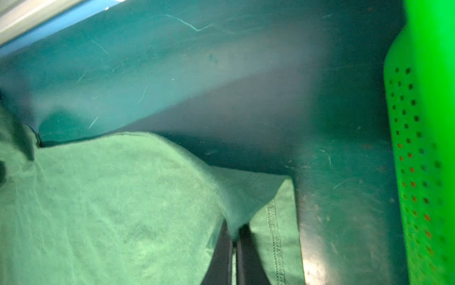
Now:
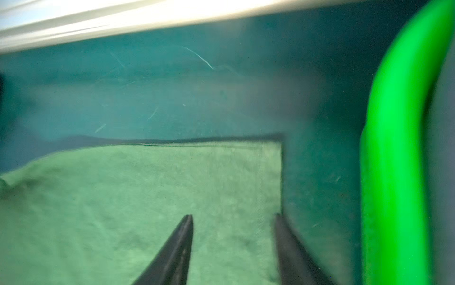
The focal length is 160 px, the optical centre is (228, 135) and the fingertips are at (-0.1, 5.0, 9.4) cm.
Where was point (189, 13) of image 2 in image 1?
out of view
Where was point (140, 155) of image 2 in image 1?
[134, 143]
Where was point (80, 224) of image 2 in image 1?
[89, 222]
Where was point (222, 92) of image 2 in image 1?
[211, 55]
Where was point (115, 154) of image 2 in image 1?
[110, 145]
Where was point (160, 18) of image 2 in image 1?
out of view
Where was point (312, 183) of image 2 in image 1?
[327, 140]
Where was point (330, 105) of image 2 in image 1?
[339, 43]
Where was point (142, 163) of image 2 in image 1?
[138, 151]
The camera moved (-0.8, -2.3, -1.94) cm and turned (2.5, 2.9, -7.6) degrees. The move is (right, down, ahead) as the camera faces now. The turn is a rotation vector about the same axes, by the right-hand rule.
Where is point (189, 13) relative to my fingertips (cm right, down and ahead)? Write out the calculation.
In image 1: out of view, so can't triangulate
Estimated depth ≈ 18.6 cm
Right of the camera ≈ -4.5 cm
Down from the camera ≈ -13.3 cm
Offset = (right, down, depth) - fingertips = (-4.5, -13.3, 18.6) - (-0.1, 5.0, 9.4) = (-4.4, -18.3, 9.2) cm
Between the fingers? no
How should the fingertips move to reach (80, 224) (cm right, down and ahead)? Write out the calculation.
In image 1: (89, 222)
Lens distortion: small
Without the rotation = (89, 222) rotated by (-2.5, -2.9, 7.6) degrees = (59, 215)
Disparity in x = 59 - 80 = -21 px
Pixels from centre = 59 - 228 = -169 px
Depth = (focal length * move right - pixels from centre * move ahead) / disparity = (160 * (-0.8) - (-169) * (-1.94)) / (-21) = (-128 - 327.86) / (-21) = -455.86 / (-21) = 21.7 cm
Right of the camera ≈ -20.1 cm
Down from the camera ≈ 11.4 cm
Offset = (right, down, depth) - fingertips = (-20.1, 11.4, 21.7) - (-0.1, 5.0, 9.4) = (-20.0, 6.4, 12.3) cm
Between the fingers? no
